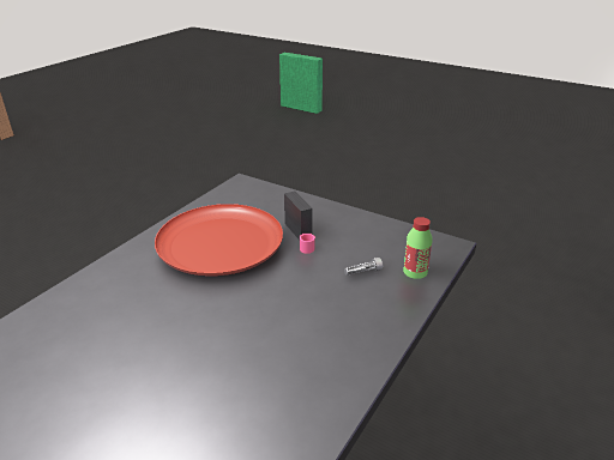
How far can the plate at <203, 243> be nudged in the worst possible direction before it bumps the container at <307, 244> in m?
0.04
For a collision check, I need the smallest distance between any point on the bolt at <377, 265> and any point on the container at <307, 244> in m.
0.10
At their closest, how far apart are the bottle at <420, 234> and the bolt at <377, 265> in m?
0.04
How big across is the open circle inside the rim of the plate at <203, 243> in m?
0.26
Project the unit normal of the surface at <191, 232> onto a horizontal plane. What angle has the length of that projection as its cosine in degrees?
89
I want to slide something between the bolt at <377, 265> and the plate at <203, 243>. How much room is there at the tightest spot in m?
0.15
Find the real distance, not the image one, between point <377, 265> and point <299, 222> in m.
0.20
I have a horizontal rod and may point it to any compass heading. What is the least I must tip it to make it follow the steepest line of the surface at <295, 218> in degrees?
90
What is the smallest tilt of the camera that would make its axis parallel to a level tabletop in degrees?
32
